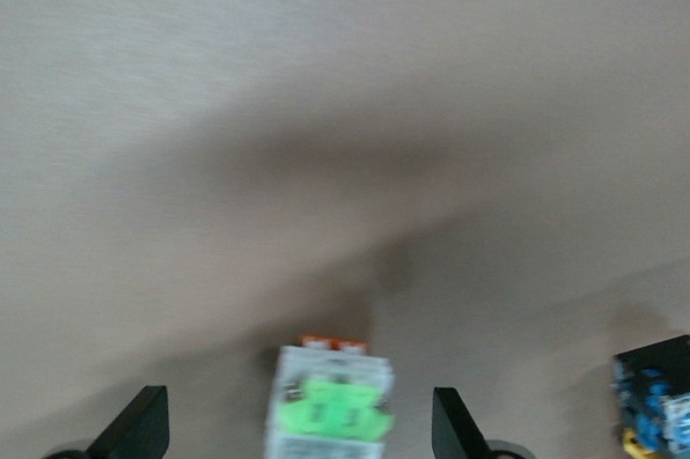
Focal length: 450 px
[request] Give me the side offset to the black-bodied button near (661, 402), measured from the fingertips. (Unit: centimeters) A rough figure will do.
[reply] Estimate: 13 cm to the right.
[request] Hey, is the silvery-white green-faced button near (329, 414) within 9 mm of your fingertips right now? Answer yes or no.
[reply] No
